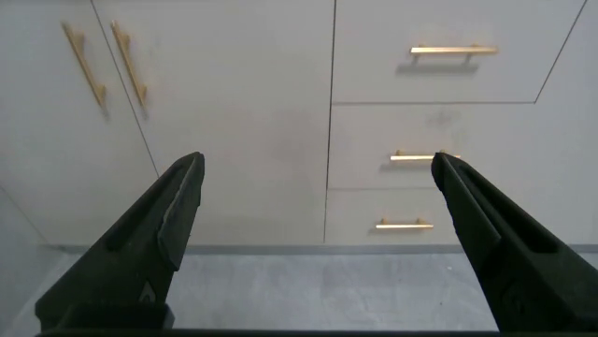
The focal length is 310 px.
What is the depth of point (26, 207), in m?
0.747
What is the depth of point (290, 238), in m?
0.789
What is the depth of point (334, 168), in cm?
64.9
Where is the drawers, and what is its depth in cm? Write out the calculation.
Position in the image: (439, 80)
Endpoints: (335, 51), (558, 51)
Size in pixels = 558 − 335 = 223 px
Physical size ≈ 37.7 cm
Distance = focal length × physical size ÷ size in pixels = 310 × 37.7 ÷ 223 = 52.4 cm
